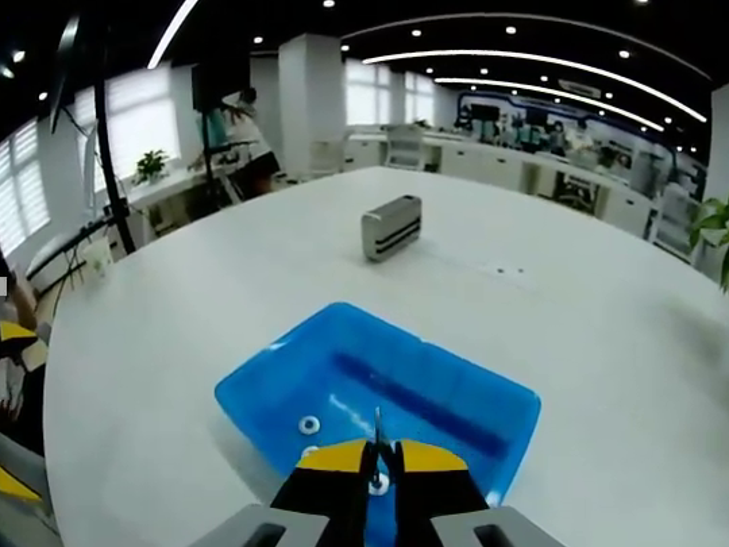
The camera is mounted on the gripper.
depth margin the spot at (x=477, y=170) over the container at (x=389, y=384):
212.0 centimeters
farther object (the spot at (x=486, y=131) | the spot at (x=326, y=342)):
the spot at (x=486, y=131)
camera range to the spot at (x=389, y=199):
65.9 centimeters
